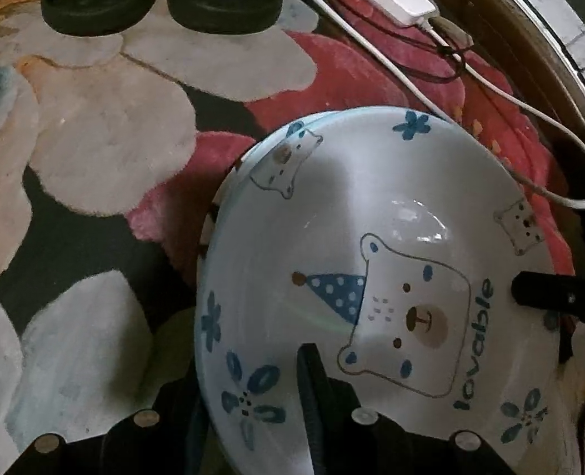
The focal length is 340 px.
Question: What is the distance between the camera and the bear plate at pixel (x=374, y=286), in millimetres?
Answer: about 141 mm

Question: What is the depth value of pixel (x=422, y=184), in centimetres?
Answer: about 15.4 cm

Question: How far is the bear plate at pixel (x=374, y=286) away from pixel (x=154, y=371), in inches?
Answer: about 4.5 in

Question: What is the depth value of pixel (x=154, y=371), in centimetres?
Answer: about 15.4 cm

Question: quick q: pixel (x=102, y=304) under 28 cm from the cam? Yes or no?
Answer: yes

